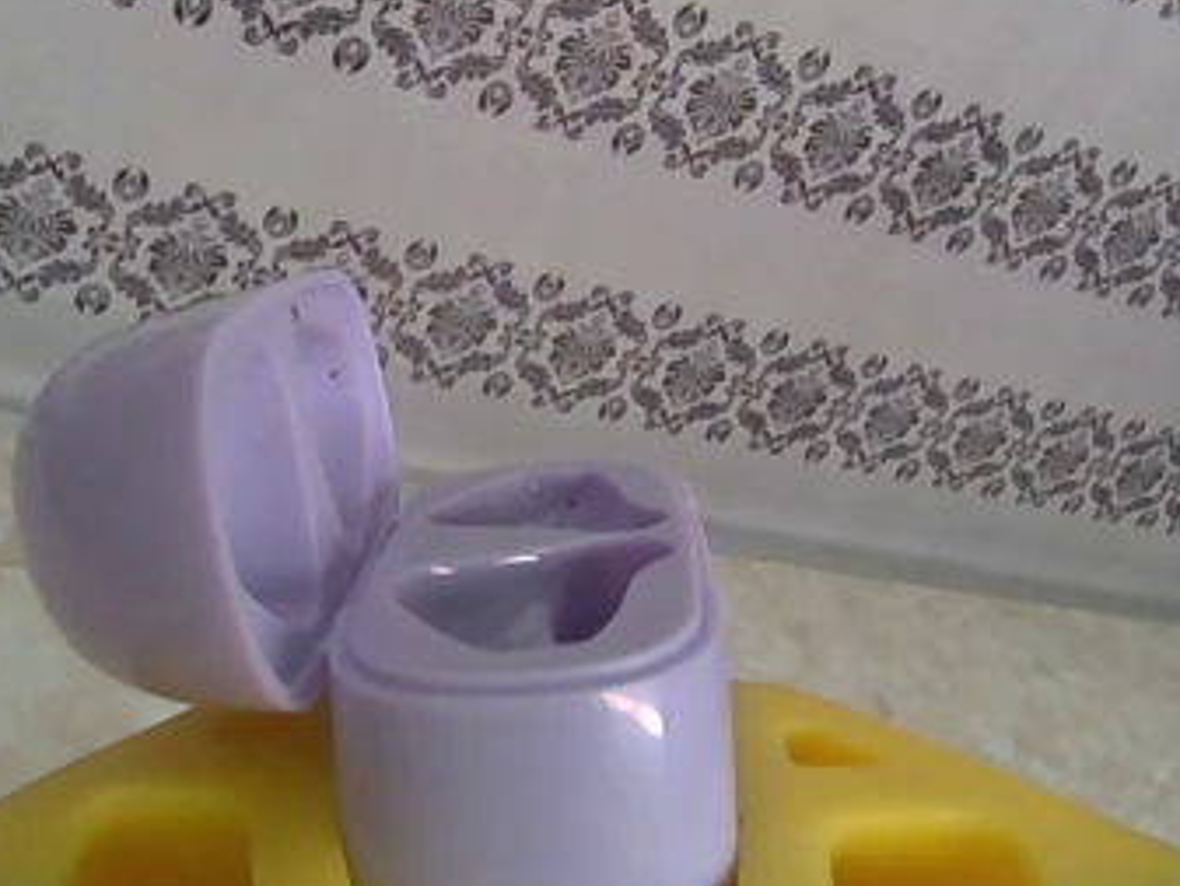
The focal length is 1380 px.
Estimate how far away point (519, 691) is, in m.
0.062
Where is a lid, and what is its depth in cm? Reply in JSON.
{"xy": [208, 464], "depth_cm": 6.5}
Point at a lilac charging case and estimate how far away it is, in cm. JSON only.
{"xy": [575, 586], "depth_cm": 7.8}
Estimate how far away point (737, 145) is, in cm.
57.7
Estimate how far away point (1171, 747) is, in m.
0.690
